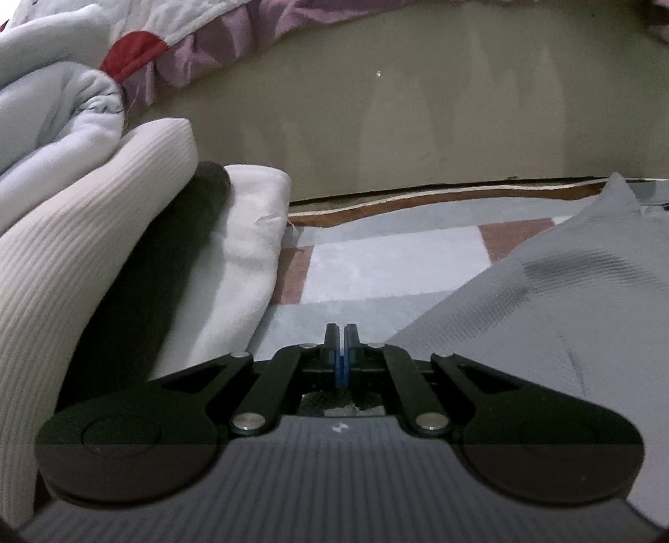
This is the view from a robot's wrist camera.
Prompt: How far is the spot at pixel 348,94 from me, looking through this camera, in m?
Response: It's roughly 0.265 m from the lens.

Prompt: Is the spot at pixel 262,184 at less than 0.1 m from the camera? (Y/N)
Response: N

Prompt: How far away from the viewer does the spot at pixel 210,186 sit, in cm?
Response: 22.8 cm, roughly.

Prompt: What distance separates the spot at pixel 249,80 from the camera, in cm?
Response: 26.2 cm.

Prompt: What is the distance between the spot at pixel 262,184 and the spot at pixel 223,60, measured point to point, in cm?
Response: It's about 14.2 cm.

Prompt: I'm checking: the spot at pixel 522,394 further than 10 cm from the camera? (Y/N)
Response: N

